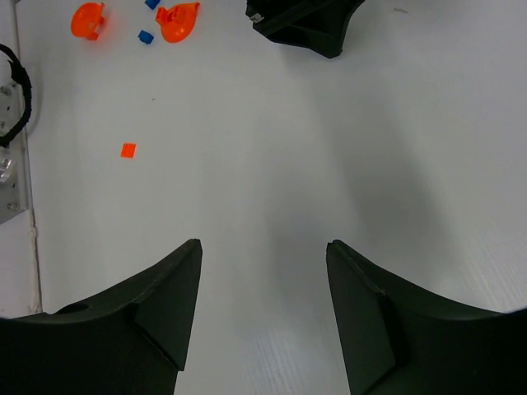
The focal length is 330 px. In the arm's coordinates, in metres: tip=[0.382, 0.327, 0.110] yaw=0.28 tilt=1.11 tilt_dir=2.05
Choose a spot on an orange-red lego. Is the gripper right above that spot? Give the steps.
Orange-red lego: at (128, 150)
Where the gripper would land: (322, 258)
Error right in the image ≈ -0.213 m
Error up in the image ≈ 0.124 m
Image right, in the arm's axes = (cos(yaw), sin(yaw)) = (cos(0.28), sin(0.28)) = (0.961, 0.276)
Image up, in the arm's axes = (-sin(yaw), cos(yaw)) = (-0.276, 0.961)
Move = error right × image right + error up × image up = -0.213 × (0.961, 0.276) + 0.124 × (-0.276, 0.961) = (-0.239, 0.060) m
Target = tip + move = (0.382, 0.327) + (-0.239, 0.060) = (0.143, 0.387) m
Length of the move = √((-0.239)² + 0.060²) = 0.246 m
Lined up (within 0.02 m)? 0.246 ≥ 0.02, so no
